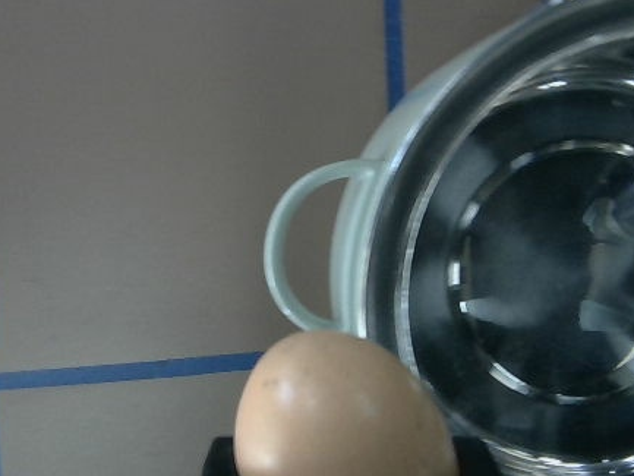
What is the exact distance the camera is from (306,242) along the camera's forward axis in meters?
0.380

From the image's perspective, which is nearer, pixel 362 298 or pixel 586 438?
pixel 362 298

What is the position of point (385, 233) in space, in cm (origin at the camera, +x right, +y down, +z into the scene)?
(2.7, -0.2, 26.5)

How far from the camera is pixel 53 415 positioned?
38.5 centimetres

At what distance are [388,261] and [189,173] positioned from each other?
15.3 cm

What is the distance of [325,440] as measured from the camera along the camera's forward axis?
0.436ft

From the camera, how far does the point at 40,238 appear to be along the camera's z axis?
377mm

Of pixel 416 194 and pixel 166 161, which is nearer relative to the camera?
pixel 416 194

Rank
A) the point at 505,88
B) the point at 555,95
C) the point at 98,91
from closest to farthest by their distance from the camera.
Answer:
the point at 505,88, the point at 555,95, the point at 98,91

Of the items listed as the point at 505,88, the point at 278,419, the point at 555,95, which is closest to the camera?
the point at 278,419

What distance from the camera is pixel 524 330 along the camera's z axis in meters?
0.372

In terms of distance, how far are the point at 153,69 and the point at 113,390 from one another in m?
0.182

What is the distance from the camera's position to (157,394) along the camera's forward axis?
0.385 meters

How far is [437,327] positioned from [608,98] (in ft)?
0.471

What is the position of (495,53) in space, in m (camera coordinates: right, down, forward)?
(0.067, -0.069, 0.254)

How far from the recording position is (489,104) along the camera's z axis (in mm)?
266

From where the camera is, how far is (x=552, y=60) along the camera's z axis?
10.37 inches

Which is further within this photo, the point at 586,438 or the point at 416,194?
the point at 586,438

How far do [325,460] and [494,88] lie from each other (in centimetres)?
17.6

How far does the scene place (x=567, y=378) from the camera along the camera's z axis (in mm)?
372

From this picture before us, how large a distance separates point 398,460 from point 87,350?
0.947 ft

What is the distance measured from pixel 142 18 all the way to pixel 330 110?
11.5cm

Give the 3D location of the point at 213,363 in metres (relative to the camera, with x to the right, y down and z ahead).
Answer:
(-0.059, 0.072, 0.384)
